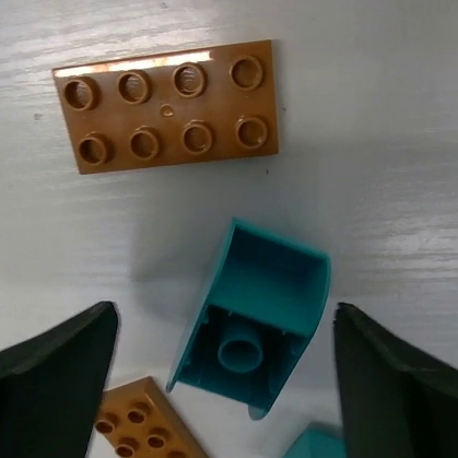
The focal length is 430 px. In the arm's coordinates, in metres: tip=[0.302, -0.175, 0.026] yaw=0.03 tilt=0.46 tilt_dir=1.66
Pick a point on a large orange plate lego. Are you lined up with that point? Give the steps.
Large orange plate lego: at (199, 104)
Where the gripper would land: (214, 314)
Gap right in the picture: about -0.004 m
Gap up in the picture: about 0.068 m
Picture right, in the arm's axes = (cos(yaw), sin(yaw)) = (cos(0.03), sin(0.03)) = (1.000, 0.030)
Picture up, in the arm's axes = (-sin(yaw), cos(yaw)) = (-0.030, 1.000)
Move = gap right * picture right + gap up * picture up = -0.004 * (1.000, 0.030) + 0.068 * (-0.030, 1.000) = (-0.006, 0.068) m
New position = tip + move = (0.302, -0.175) + (-0.006, 0.068) = (0.296, -0.107) m
Distance to move = sqrt((-0.006)^2 + 0.068^2) = 0.068 m
Lined up (within 0.02 m)? 0.068 >= 0.02, so no
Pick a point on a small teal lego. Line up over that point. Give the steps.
Small teal lego: at (249, 332)
Where the gripper would land: (214, 314)
Gap right in the picture: about 0.011 m
Gap up in the picture: about 0.010 m (measured parallel to the ground, though from here the point appears below the landing spot)
Picture right, in the arm's axes = (cos(yaw), sin(yaw)) = (cos(0.03), sin(0.03)) = (1.000, 0.030)
Picture up, in the arm's axes = (-sin(yaw), cos(yaw)) = (-0.030, 1.000)
Move = gap right * picture right + gap up * picture up = 0.011 * (1.000, 0.030) + 0.010 * (-0.030, 1.000) = (0.011, 0.010) m
New position = tip + move = (0.302, -0.175) + (0.011, 0.010) = (0.313, -0.165) m
Distance to move = sqrt(0.011^2 + 0.010^2) = 0.015 m
Lined up to begin with (within 0.02 m)? 0.015 < 0.02, so yes
